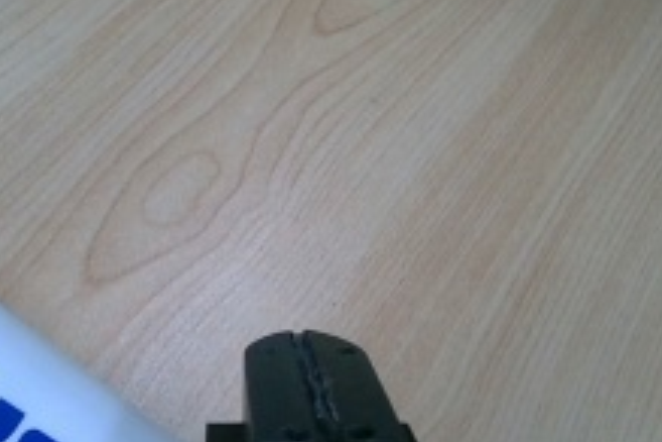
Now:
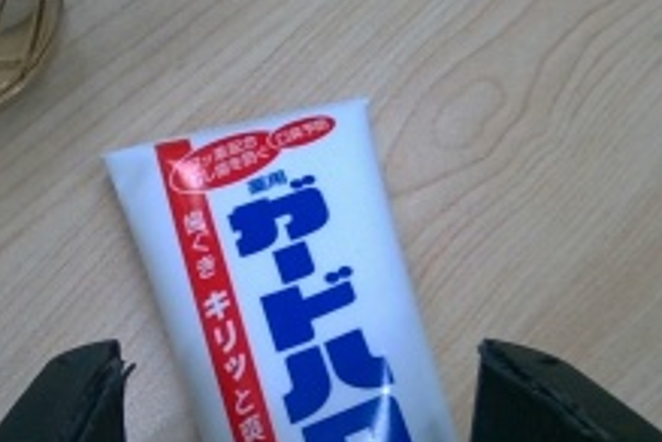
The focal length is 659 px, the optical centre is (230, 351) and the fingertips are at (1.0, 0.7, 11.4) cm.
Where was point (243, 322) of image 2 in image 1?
out of view
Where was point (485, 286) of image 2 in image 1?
[206, 369]
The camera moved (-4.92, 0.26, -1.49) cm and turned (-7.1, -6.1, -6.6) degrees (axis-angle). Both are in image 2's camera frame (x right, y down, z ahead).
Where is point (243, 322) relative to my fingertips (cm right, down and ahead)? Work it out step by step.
Same point in image 1: out of view, so can't triangulate
Depth ≈ 12.0 cm
Right of the camera = (x − centre x) × depth ÷ focal length = (243 − 230) × 12.0 ÷ 659 = 0.2 cm
Down from the camera = (y − centre y) × depth ÷ focal length = (322 − 351) × 12.0 ÷ 659 = -0.5 cm
From the fingertips = (right, down, depth) − fingertips = (0.2, -0.5, 12.0) − (1.0, 0.7, 11.4) = (-0.8, -1.2, 0.6) cm
Would closing now pinch that exact spot? maybe
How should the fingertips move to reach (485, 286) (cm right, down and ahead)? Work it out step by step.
Same point in image 1: (206, 369)
Lens distortion: small
Corrected for the turn = (206, 369) rotated by (7.1, 6.1, 6.6) degrees = (279, 288)
Disparity in x = 279 − 485 = -206 px
Pixels from centre = 279 − 230 = 49 px
Depth = (focal length × move right − pixels from centre × move ahead) ÷ disparity = (659 × (-4.92) − 49 × (-1.49)) ÷ (-206) = (-3242.28 − (-73.01)) ÷ (-206) = -3169.27 ÷ (-206) = 15.4 cm
Right of the camera = (x − centre x) × depth ÷ focal length = (485 − 230) × 15.4 ÷ 659 = 6.0 cm
Down from the camera = (y − centre y) × depth ÷ focal length = (286 − 351) × 15.4 ÷ 659 = -1.5 cm
From the fingertips = (right, down, depth) − fingertips = (6.0, -1.5, 15.4) − (1.0, 0.7, 11.4) = (5.0, -2.2, 4.0) cm
Would closing now pinch that exact spot? no
